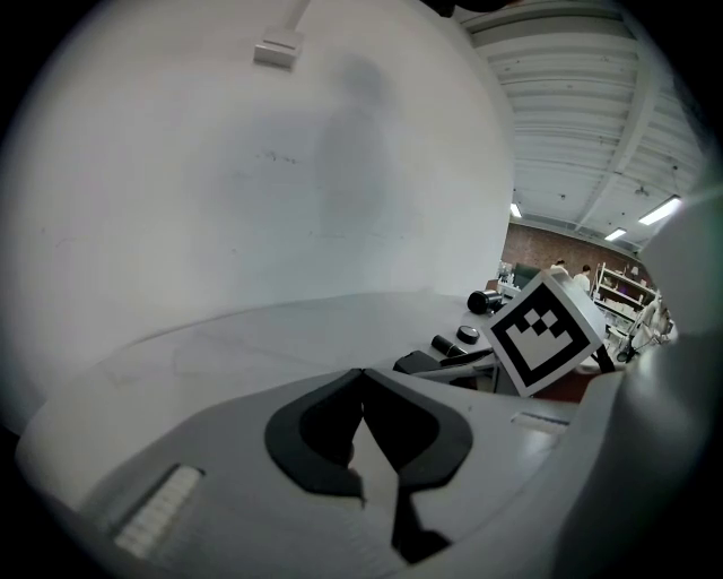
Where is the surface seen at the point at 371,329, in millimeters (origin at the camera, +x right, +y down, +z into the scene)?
(22, 85, 333)

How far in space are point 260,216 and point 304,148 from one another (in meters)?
0.169

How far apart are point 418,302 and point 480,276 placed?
36.53 inches

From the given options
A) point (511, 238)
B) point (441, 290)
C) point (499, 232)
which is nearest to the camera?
point (441, 290)

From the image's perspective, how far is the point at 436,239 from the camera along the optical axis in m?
0.630

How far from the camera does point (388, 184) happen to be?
42.7cm

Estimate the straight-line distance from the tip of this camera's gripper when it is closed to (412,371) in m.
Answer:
0.121

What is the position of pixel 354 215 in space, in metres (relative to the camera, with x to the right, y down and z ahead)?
(-0.014, -0.180, 0.405)

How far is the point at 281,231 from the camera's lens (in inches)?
12.80

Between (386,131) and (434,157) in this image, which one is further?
(434,157)

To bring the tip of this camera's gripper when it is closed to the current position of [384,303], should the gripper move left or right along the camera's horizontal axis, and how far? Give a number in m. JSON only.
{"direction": "right", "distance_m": 0.060}

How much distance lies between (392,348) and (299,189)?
1.185ft

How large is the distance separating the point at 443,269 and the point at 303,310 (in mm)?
641

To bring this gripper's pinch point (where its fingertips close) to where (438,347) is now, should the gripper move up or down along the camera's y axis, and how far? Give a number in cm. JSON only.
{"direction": "down", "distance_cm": 5.7}

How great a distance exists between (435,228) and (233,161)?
649 mm

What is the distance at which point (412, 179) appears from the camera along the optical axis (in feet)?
1.535

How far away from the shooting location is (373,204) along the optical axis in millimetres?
424

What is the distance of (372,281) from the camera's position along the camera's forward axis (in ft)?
1.673

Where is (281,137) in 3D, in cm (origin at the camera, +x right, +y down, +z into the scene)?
(-15.4, -29.7, 25.4)

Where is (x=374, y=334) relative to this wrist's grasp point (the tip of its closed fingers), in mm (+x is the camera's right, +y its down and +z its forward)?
(20, 37, 209)

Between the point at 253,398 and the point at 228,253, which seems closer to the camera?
the point at 253,398

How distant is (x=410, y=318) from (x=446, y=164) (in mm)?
606

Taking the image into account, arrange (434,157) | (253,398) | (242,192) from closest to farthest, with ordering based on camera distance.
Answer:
(253,398) < (242,192) < (434,157)

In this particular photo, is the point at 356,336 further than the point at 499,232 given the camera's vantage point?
No

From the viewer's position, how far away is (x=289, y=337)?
10.70 inches

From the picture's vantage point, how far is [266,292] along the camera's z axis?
1.130 feet

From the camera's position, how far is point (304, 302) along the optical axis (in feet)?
1.305
